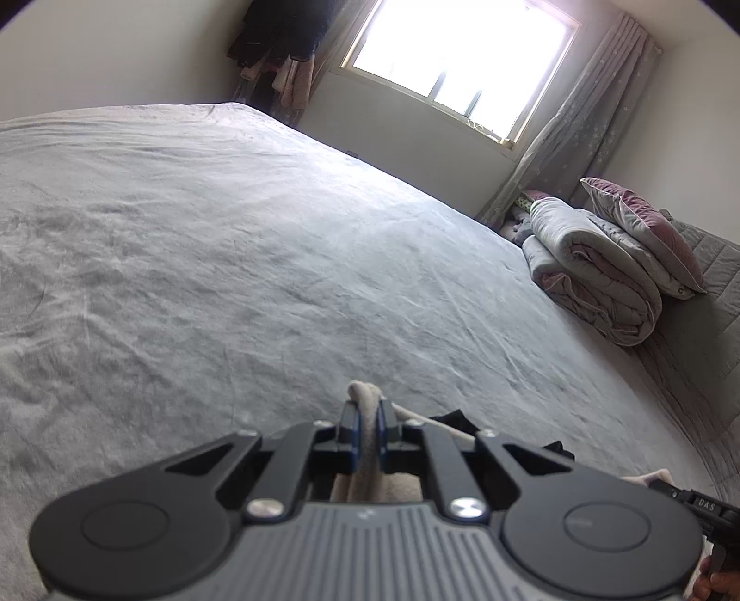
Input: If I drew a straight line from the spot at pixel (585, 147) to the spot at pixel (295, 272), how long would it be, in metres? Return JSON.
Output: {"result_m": 2.525}
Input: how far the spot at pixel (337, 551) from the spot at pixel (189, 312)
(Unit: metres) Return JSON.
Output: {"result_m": 0.262}
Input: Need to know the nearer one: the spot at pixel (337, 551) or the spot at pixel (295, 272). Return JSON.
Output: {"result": "spot at pixel (337, 551)"}
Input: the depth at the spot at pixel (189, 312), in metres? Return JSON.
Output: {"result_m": 0.263}
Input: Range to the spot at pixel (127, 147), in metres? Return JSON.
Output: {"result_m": 0.479}
